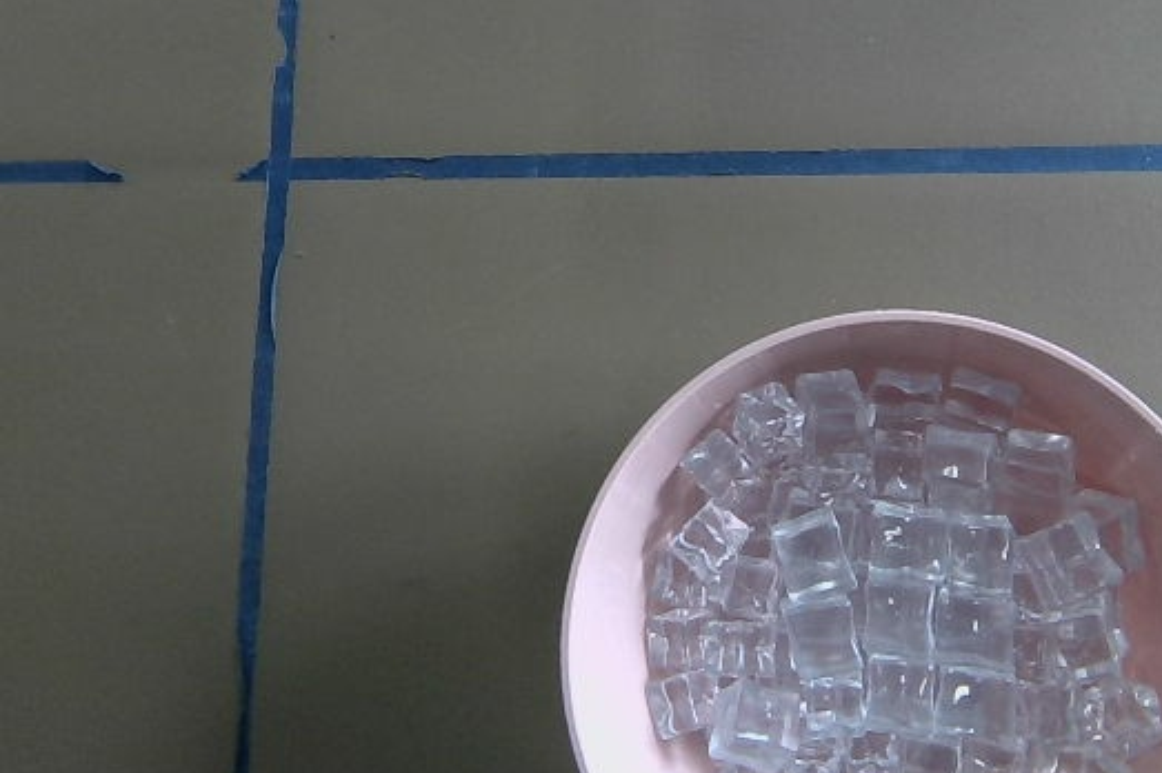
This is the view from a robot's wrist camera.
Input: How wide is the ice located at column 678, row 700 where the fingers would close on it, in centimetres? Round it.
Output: 2 cm
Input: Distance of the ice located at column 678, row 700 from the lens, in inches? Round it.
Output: 14 in
